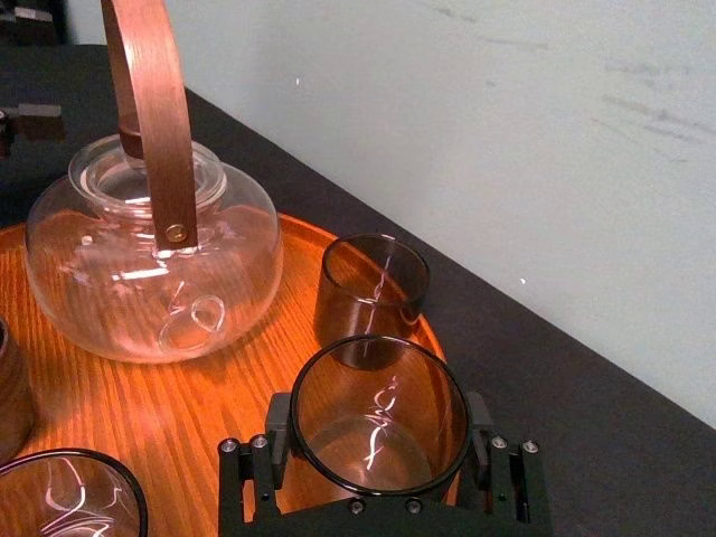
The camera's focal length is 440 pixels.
Prompt: camera to the point at x=520, y=207 distance pls
Response: 33.4 centimeters

Prompt: Guess how far the point at x=445, y=341 is from the lens.
Response: 31.0 centimeters

Prompt: Looking from the camera, how much further away is the point at x=46, y=82 than the point at x=275, y=190?
Response: 11.0 centimeters

Prompt: How far is the point at x=133, y=488 from me, looking through this camera?
Response: 14.9 centimeters

Prompt: If I'm looking through this camera, how far away is the point at x=496, y=295?
Response: 35.8 centimeters

